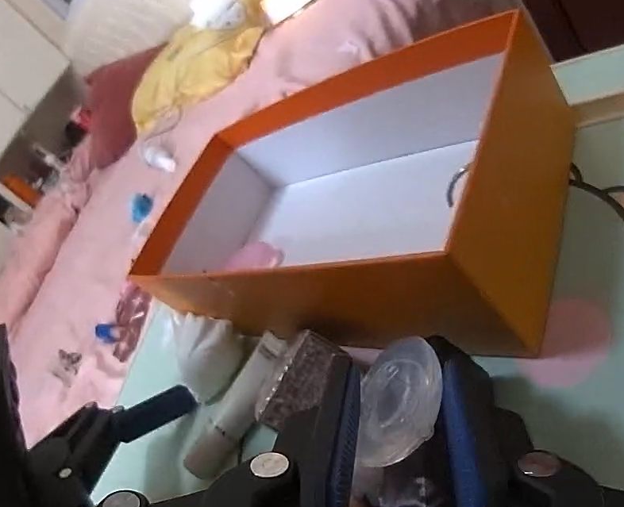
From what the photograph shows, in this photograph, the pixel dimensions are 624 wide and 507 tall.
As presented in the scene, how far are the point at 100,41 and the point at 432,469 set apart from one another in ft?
6.570

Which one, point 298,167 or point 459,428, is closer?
point 459,428

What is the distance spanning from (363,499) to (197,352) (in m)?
0.133

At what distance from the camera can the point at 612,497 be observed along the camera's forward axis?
64mm

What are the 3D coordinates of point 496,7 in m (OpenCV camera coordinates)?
(0.336, -0.474, 0.802)

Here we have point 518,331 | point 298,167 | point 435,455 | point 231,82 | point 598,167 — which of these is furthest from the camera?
point 231,82

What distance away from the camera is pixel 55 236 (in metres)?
1.417

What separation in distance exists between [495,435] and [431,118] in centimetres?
20.8

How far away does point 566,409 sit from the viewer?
14.1cm

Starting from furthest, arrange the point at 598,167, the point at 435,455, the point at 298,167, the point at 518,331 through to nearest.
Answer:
the point at 298,167
the point at 598,167
the point at 518,331
the point at 435,455

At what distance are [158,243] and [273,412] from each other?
170 millimetres

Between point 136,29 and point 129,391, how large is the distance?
4.964ft

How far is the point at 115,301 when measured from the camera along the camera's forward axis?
70.4 cm

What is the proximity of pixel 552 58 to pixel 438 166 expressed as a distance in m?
0.865

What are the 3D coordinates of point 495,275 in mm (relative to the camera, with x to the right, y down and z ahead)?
(55, 7, 141)

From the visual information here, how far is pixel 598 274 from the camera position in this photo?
161 mm

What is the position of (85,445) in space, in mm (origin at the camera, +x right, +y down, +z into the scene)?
(-131, 105, 239)

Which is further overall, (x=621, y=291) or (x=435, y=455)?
(x=621, y=291)

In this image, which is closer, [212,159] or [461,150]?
[461,150]

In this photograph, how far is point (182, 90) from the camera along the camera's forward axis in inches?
41.04

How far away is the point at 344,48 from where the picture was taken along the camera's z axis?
612 mm

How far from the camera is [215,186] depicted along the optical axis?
347mm

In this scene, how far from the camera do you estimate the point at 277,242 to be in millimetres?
331
